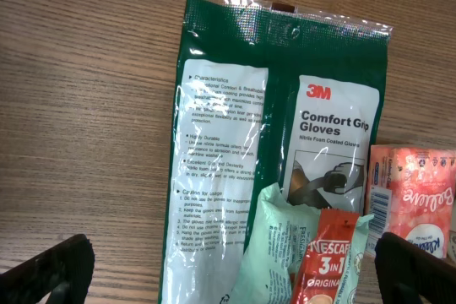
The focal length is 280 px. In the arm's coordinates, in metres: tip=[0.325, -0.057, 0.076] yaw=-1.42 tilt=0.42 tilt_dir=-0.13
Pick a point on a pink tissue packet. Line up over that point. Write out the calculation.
Pink tissue packet: pixel (413, 172)
Where the gripper would land: (219, 202)
Gap right in the image: about 0.116 m
Gap up in the image: about 0.019 m
Image right, in the arm's axes = (cos(yaw), sin(yaw)) = (cos(-1.42), sin(-1.42)) = (0.150, -0.989)
Image up, in the arm's axes = (-sin(yaw), cos(yaw)) = (0.989, 0.150)
Move = gap right * image right + gap up * image up = 0.116 * (0.150, -0.989) + 0.019 * (0.989, 0.150) = (0.036, -0.112) m
New position = tip + move = (0.325, -0.057) + (0.036, -0.112) = (0.361, -0.169) m
Length of the move = sqrt(0.036^2 + (-0.112)^2) = 0.118 m
Lined up already (within 0.02 m)? 0.118 >= 0.02, so no
